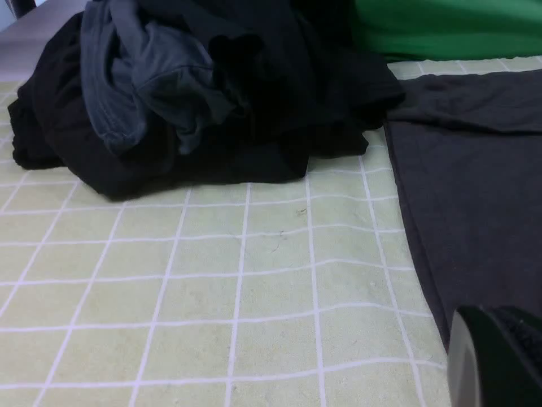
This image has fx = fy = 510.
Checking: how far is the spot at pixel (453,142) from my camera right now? 0.436 m or so.
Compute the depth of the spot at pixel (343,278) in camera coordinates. 0.315 m from the camera.
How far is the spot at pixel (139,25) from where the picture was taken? About 0.369 m from the camera.
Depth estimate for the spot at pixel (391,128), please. Looks like 0.458 m.
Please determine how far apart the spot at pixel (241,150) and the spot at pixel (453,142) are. Around 0.184 m.
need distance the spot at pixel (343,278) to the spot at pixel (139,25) roughly 0.227 m
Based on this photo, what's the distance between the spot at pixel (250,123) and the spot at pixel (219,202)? Roughly 0.065 m.
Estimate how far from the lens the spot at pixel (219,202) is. Estimated at 0.395 m.
